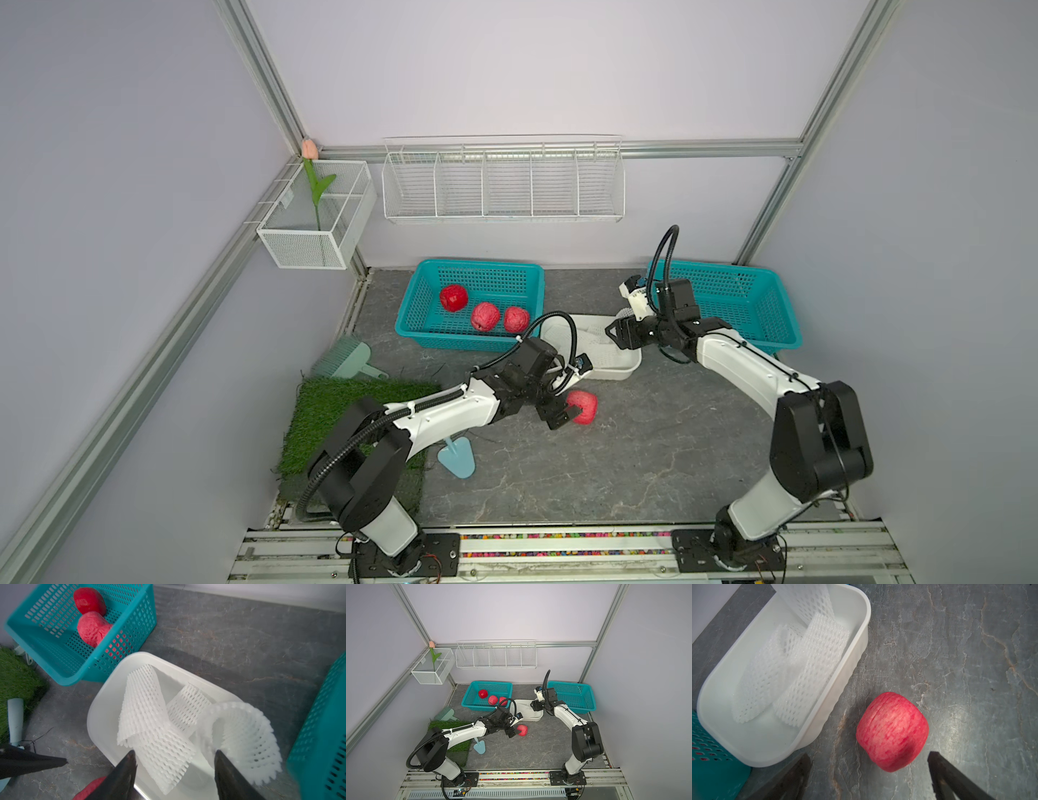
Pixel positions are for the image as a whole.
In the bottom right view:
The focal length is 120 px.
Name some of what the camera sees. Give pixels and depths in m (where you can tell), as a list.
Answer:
- white tub (857, 647)
- bare pinkish-red apple (892, 731): 0.111 m

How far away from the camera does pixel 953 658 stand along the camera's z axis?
199 millimetres

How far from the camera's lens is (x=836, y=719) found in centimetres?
19.4

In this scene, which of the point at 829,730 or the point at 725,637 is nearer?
the point at 829,730

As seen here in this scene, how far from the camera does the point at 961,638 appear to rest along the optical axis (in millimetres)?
207

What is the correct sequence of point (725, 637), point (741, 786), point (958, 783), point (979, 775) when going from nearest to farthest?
point (958, 783), point (979, 775), point (741, 786), point (725, 637)

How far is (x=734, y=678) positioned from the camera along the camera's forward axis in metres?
0.19

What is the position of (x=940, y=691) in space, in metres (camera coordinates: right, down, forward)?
(0.113, 0.002, 0.187)

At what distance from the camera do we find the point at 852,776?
0.17m

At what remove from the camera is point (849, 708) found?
196 mm

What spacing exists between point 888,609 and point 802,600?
15.7 centimetres

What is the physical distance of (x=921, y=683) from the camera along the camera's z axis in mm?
194

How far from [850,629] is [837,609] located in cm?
3.8

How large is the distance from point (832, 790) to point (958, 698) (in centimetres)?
21.9

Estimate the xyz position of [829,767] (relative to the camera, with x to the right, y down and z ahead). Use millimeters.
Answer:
(-53, 105, 176)

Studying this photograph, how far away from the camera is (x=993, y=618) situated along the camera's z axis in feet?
0.69

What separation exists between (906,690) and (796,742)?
0.16m

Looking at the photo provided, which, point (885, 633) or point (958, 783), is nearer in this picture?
point (958, 783)
